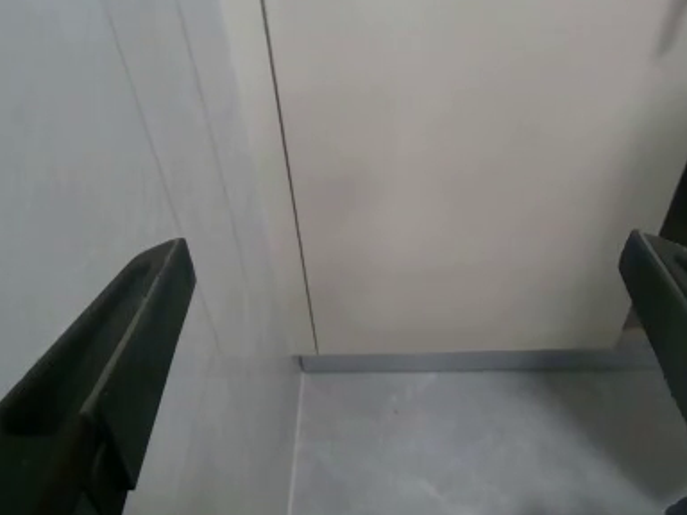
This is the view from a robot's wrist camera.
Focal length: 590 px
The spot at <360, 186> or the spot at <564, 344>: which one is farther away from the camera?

the spot at <564, 344>

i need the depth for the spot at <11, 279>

20.1 centimeters

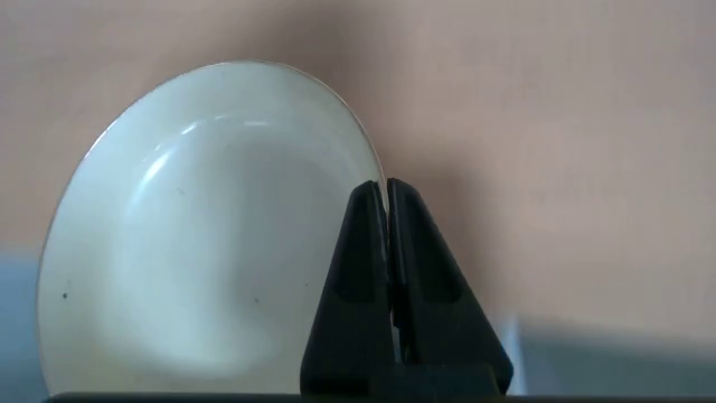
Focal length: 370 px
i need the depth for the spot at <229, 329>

15.8 centimeters

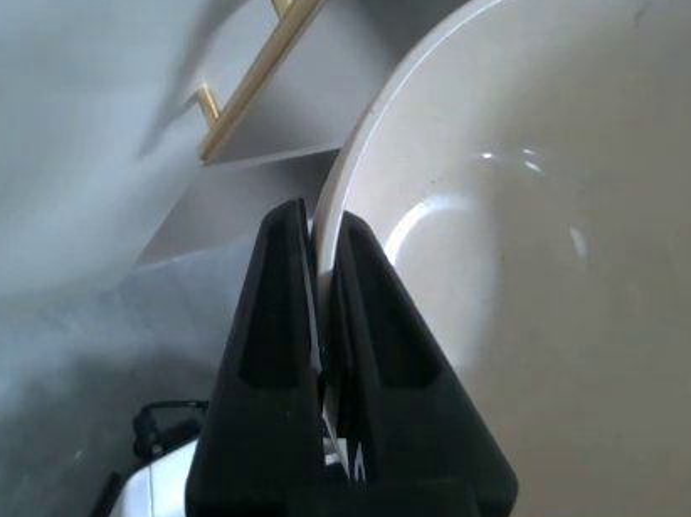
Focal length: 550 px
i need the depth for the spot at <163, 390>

80.0 centimeters

